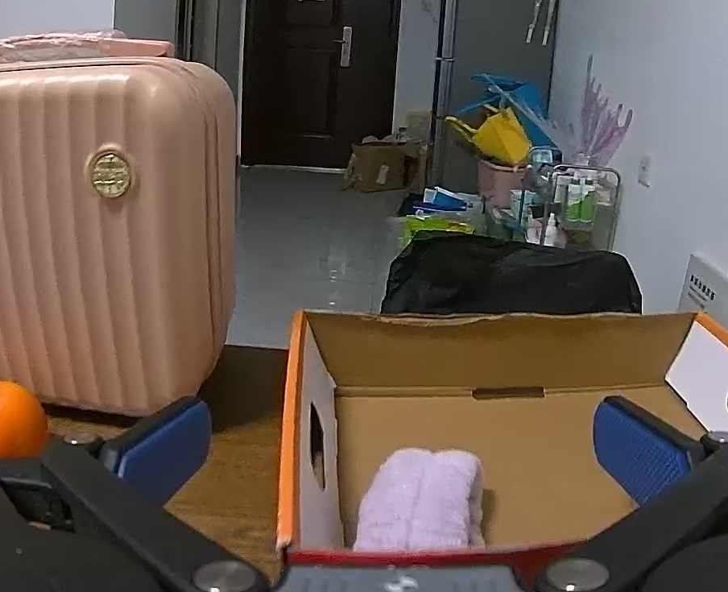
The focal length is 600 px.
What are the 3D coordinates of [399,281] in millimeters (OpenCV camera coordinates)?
(68, -28, 1149)

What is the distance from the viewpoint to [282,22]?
4215 millimetres

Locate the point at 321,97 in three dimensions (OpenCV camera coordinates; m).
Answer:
(-0.337, -1.513, 4.447)

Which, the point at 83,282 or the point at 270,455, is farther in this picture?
the point at 270,455

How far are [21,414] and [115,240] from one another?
12.2 cm

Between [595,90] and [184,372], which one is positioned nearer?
[184,372]

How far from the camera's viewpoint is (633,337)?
0.444 meters

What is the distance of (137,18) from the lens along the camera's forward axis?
7.986 ft

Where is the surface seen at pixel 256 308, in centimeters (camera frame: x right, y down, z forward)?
(-42.9, 5.0, 238.4)

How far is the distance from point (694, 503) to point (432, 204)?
109.11 inches

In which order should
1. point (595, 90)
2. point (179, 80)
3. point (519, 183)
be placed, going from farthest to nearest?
point (519, 183) > point (595, 90) > point (179, 80)

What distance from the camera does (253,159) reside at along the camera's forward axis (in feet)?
15.219

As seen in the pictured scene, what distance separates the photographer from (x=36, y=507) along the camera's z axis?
8.7 centimetres

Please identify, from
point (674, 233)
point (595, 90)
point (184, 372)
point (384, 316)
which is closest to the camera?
point (184, 372)

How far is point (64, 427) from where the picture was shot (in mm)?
378

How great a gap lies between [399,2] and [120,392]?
4.416m

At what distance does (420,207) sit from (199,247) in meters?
2.513

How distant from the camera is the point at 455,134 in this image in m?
2.744

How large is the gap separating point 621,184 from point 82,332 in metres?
1.834

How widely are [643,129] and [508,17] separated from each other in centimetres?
122.6

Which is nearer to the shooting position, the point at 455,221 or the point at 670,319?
the point at 670,319

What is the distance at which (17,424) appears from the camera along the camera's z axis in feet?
1.028

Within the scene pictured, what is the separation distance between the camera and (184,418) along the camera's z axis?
0.423 feet
